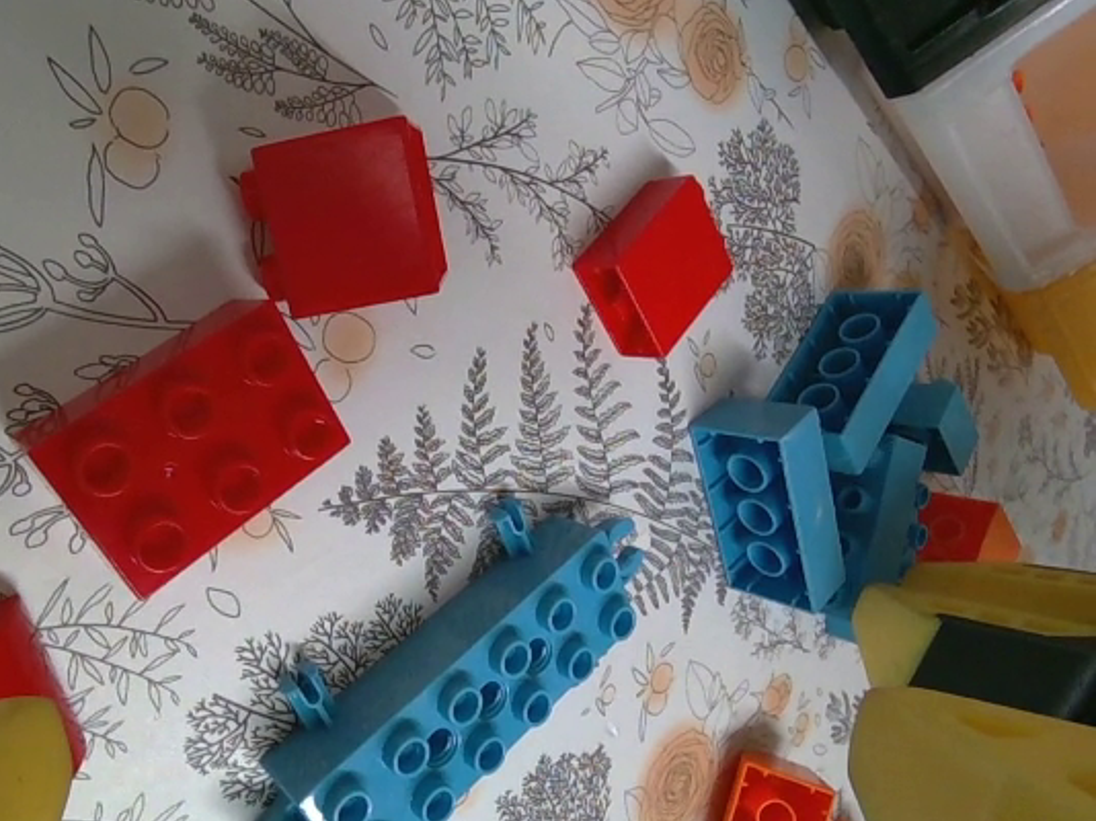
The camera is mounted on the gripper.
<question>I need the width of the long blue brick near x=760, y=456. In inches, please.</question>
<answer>1.4 in</answer>
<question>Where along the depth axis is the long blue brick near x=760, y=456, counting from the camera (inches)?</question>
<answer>9.2 in</answer>
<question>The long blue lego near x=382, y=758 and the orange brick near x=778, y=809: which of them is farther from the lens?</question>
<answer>the orange brick</answer>
